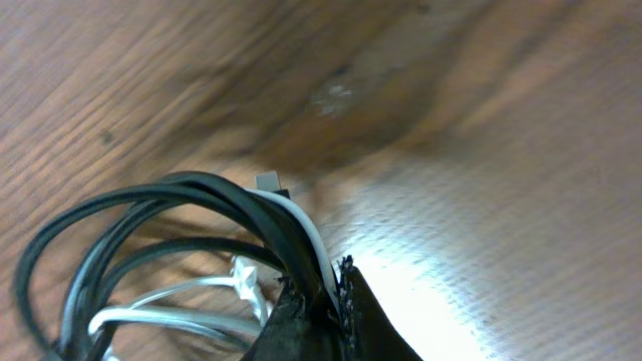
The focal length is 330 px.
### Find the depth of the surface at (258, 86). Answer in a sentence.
The surface at (258, 86) appears at a camera distance of 0.148 m.

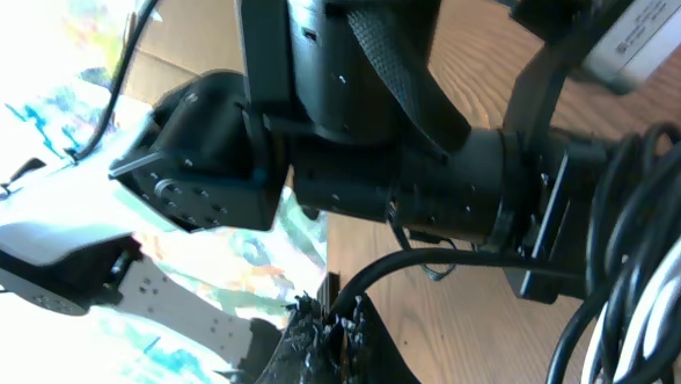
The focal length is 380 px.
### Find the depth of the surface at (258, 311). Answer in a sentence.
The surface at (258, 311) appears at a camera distance of 1.293 m.

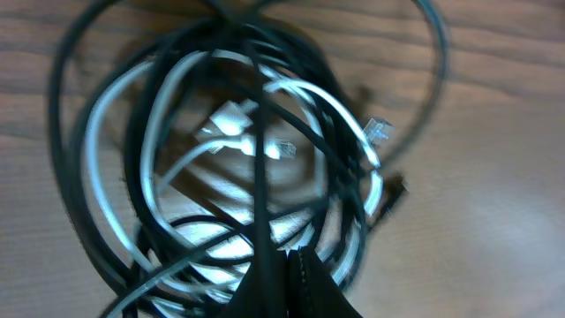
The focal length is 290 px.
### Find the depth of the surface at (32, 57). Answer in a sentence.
The surface at (32, 57) appears at a camera distance of 0.118 m.

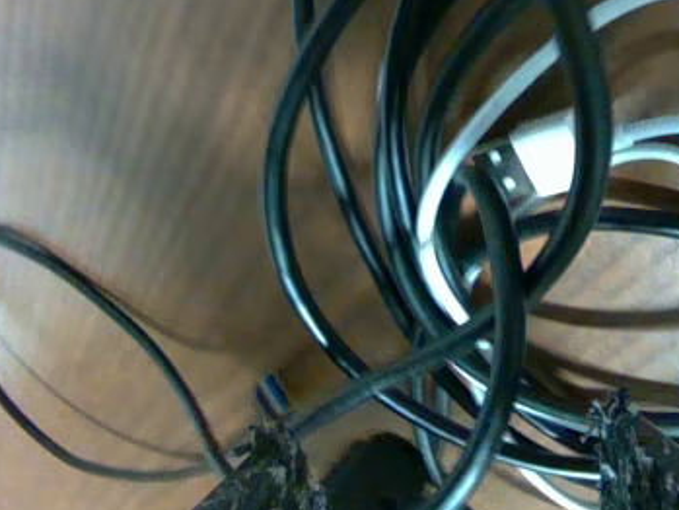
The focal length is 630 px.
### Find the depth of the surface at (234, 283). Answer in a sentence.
The surface at (234, 283) appears at a camera distance of 0.197 m.

